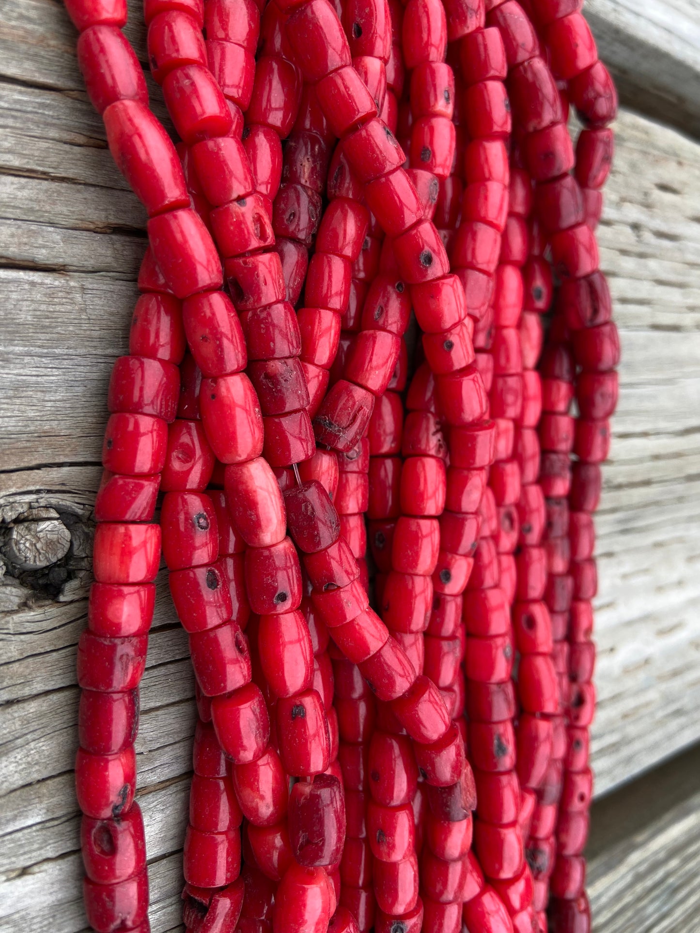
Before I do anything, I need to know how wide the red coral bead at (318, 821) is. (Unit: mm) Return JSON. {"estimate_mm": 8}
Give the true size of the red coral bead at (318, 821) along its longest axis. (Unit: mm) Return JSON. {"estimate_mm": 12}
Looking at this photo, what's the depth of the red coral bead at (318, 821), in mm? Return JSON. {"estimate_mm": 123}
